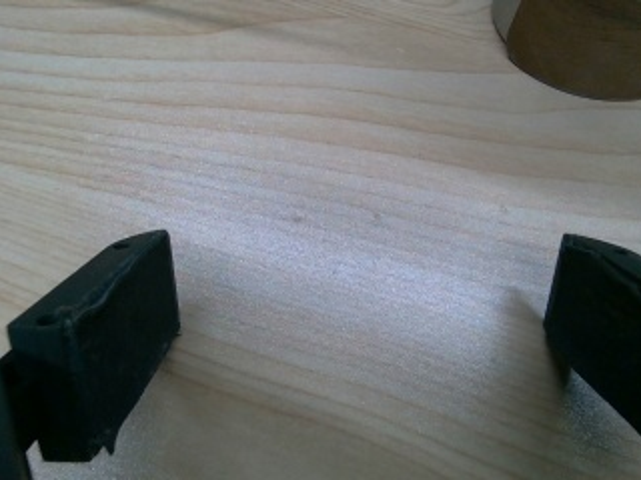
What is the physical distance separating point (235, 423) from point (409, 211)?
6.5cm

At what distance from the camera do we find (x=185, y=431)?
89 mm

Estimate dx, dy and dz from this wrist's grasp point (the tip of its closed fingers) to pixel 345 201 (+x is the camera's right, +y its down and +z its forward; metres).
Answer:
(-0.003, -0.019, 0.002)

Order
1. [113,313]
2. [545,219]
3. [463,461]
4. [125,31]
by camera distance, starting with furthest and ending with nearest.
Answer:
1. [125,31]
2. [545,219]
3. [463,461]
4. [113,313]

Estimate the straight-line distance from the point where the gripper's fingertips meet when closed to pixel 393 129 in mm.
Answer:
44

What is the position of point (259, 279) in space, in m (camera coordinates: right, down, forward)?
(-0.015, 0.009, 0.104)

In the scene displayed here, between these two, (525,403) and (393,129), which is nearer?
(525,403)

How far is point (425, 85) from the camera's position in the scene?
0.435 feet

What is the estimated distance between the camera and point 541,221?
0.111 metres

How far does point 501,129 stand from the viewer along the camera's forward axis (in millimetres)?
125

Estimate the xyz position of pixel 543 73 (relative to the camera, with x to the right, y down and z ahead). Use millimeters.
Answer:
(67, -50, 130)

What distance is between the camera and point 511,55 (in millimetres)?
136

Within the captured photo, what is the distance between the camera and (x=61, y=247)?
108 millimetres

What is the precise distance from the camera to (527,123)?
0.413 feet

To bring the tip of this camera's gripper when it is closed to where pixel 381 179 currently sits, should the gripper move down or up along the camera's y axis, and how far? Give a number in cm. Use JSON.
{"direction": "up", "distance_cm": 2.5}

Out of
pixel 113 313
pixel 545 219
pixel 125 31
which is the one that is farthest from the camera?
pixel 125 31

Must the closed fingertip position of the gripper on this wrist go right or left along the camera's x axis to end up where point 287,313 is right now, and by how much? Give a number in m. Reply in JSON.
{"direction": "left", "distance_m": 0.017}

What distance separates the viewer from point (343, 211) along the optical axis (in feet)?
0.370

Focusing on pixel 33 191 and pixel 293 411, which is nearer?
pixel 293 411

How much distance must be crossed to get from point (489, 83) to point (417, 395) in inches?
3.79

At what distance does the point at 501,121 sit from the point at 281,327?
0.087 m

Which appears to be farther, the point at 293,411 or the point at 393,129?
the point at 393,129

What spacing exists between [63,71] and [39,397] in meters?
0.116

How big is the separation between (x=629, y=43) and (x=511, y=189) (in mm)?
48

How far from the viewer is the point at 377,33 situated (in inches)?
5.64

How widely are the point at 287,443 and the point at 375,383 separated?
2.2cm

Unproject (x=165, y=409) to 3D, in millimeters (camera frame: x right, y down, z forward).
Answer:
(-33, 36, 91)
